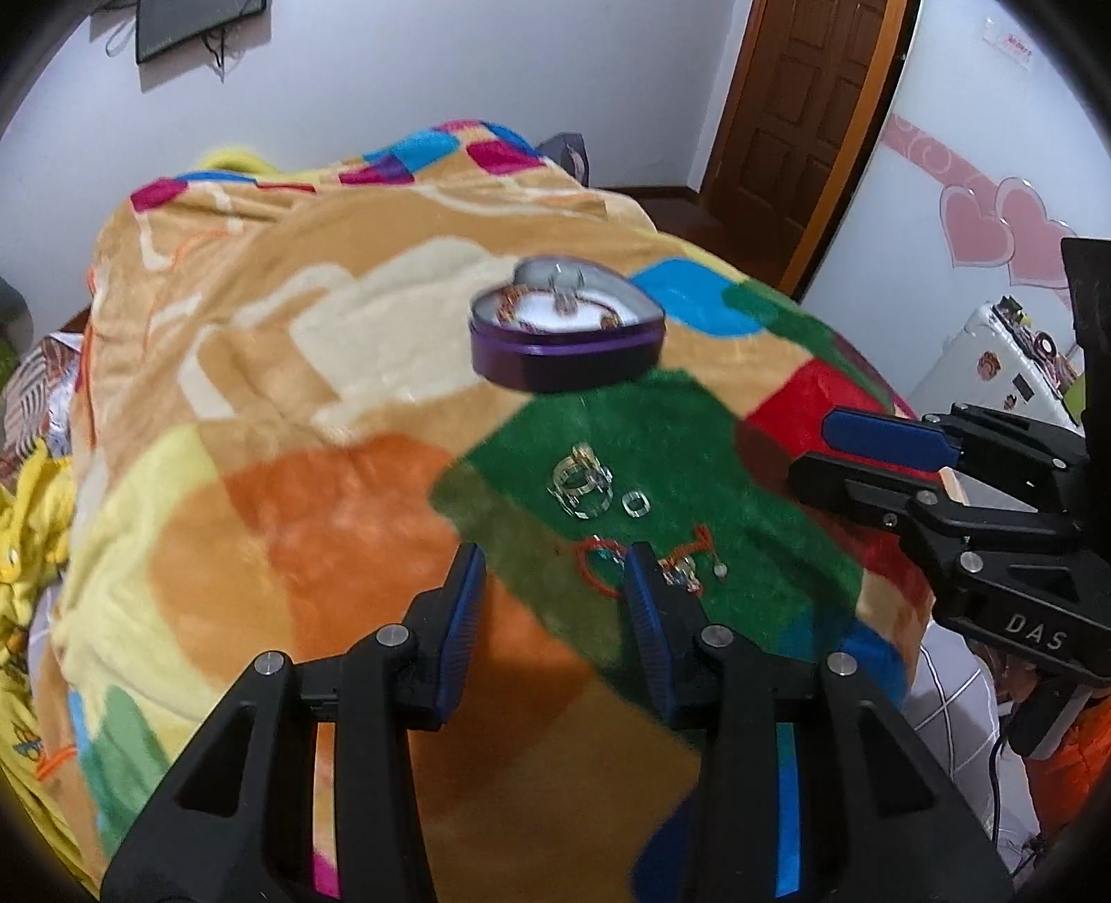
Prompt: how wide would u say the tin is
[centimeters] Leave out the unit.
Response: 9.9

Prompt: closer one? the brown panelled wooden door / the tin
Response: tin

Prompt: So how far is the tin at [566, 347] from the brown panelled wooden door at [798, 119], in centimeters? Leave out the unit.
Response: 195.3

